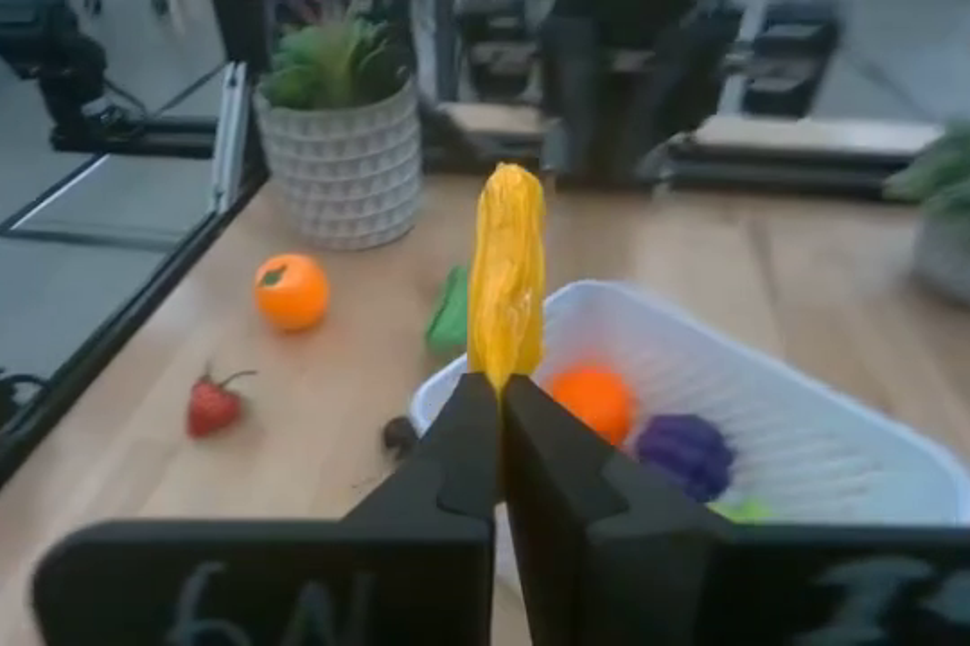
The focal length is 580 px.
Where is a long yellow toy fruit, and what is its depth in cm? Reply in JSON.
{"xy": [507, 270], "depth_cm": 11.6}
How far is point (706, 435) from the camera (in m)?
0.294
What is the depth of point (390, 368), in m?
0.406
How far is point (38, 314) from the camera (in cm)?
189.4
